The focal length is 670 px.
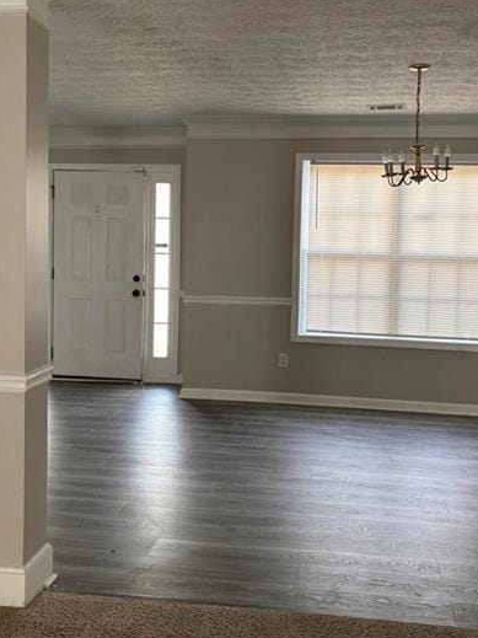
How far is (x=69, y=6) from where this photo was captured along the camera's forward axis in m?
2.92

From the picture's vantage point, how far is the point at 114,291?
261 inches

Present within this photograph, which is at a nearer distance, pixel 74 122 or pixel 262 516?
pixel 262 516

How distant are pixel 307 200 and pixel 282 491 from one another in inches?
111

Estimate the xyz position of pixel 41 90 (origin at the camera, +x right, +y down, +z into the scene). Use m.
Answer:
(-0.76, -0.88, 2.54)

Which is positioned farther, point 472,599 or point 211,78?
point 211,78

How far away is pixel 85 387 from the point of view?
254 inches

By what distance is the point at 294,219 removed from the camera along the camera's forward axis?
587 centimetres

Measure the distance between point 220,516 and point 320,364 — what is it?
8.48ft

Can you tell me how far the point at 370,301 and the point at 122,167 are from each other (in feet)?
8.90

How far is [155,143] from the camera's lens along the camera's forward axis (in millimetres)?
6426

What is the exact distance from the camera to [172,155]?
6.43 metres

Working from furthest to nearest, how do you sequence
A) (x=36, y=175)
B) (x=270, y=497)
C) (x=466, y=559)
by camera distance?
(x=270, y=497)
(x=466, y=559)
(x=36, y=175)

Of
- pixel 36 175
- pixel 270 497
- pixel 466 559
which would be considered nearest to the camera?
pixel 36 175

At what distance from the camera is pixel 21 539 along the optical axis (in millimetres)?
2580

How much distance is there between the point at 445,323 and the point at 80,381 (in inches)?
138

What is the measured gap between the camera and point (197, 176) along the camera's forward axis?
5965 millimetres

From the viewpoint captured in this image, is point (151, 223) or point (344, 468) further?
point (151, 223)

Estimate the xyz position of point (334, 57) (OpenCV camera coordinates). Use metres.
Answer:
(0.53, -1.45, 3.65)

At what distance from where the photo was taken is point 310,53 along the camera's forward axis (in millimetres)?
3597

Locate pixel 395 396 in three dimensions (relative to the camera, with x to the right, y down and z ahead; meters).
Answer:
(1.35, 0.67, 5.84)

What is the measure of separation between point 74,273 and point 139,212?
0.90 metres

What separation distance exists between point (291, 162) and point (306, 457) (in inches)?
104
